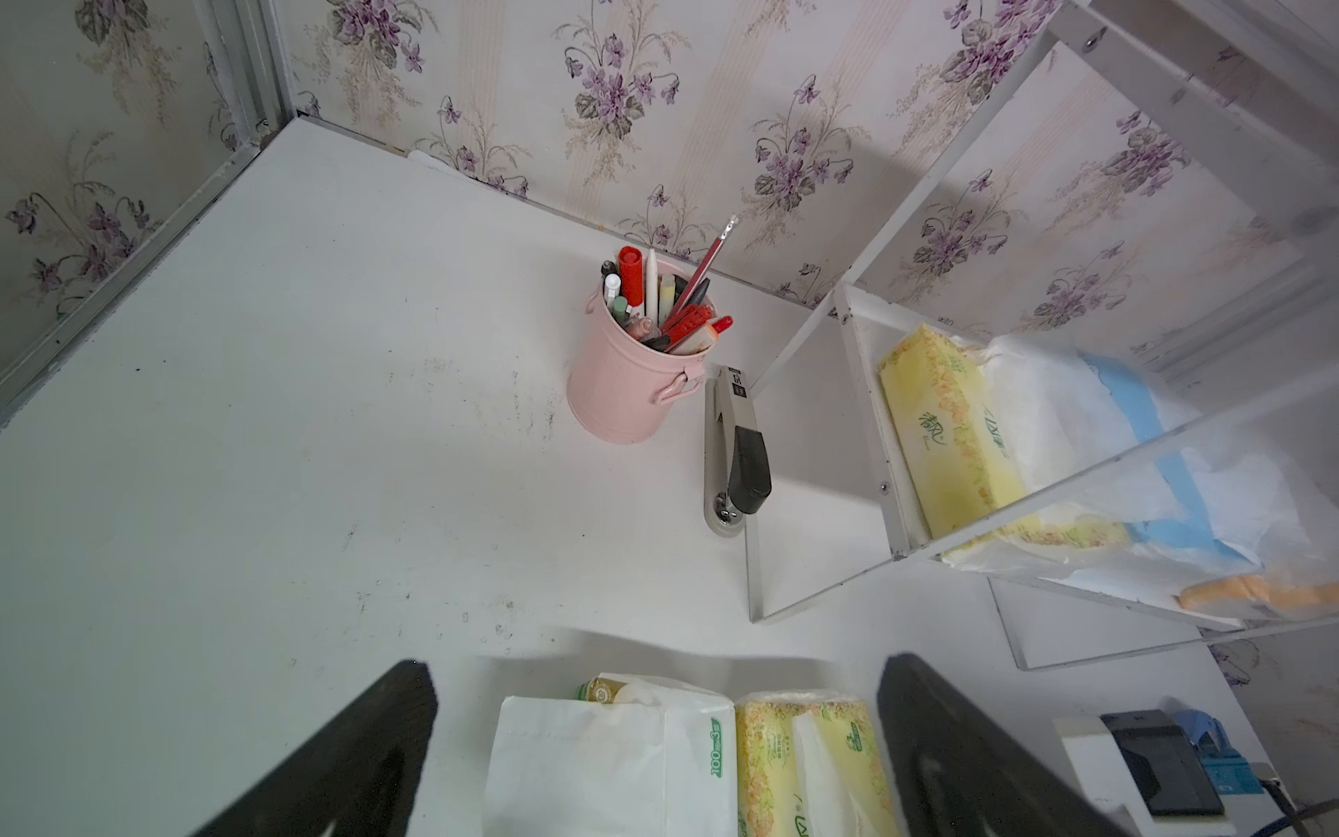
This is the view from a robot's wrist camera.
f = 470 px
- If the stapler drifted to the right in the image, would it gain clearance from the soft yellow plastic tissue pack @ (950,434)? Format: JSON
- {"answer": "no"}
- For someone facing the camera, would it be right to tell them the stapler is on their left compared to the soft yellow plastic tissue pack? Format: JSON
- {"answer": "no"}
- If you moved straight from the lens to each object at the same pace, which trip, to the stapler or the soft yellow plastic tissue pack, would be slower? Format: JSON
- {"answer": "the stapler"}
